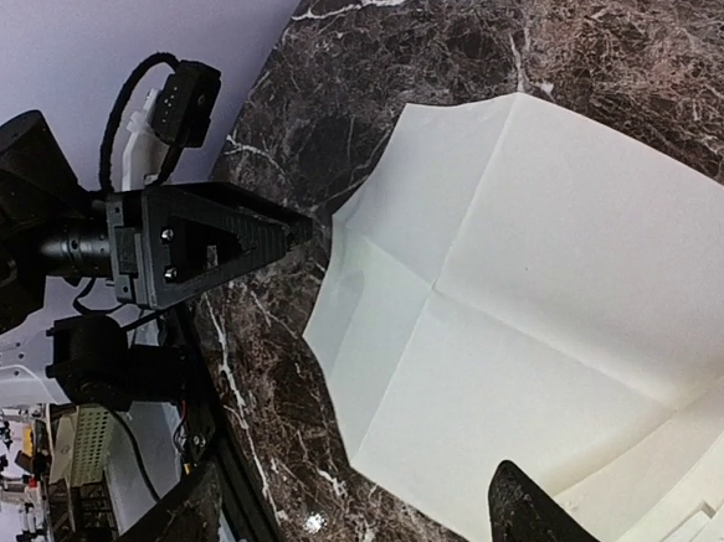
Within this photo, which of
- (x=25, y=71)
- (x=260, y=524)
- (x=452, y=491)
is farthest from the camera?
(x=25, y=71)

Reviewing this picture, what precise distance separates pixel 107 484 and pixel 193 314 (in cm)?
55.9

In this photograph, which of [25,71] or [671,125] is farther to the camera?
[25,71]

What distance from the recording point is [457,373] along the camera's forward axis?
214 millimetres

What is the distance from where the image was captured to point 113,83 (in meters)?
0.394

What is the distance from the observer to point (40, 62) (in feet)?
1.105

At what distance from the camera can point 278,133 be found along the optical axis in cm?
38.8

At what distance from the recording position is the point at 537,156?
200 mm

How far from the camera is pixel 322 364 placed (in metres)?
0.289

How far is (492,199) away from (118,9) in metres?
0.439

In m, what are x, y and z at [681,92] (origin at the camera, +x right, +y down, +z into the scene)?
(0.148, -0.082, 0.147)

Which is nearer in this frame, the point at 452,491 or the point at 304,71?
the point at 452,491

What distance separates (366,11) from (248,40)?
0.185 meters

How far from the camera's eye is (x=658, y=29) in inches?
6.05

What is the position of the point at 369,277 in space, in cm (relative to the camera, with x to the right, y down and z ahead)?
(0.5, 0.4, 27.1)

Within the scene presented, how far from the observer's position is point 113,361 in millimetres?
353

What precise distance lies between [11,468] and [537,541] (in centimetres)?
383.4

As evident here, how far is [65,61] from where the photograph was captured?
0.352 m

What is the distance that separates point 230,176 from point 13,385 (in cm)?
31.7

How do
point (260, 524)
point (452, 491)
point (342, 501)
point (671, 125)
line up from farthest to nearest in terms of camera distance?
1. point (260, 524)
2. point (342, 501)
3. point (452, 491)
4. point (671, 125)

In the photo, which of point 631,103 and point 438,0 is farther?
point 438,0

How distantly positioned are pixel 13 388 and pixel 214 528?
36.6 centimetres

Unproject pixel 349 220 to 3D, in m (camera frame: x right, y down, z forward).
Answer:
(-0.009, -0.035, 0.293)
